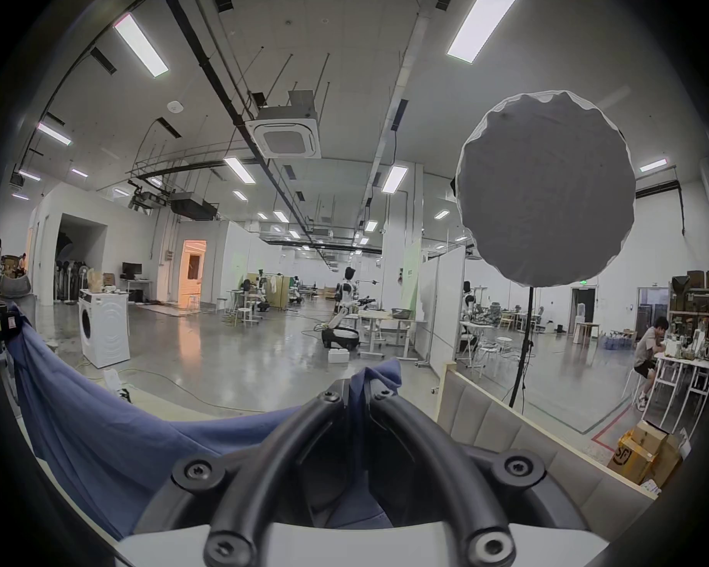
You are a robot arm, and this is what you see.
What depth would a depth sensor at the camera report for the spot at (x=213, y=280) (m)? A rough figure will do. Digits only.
6.0
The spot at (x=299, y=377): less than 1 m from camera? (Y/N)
N
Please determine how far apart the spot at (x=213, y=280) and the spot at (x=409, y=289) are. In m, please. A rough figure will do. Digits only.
5.8
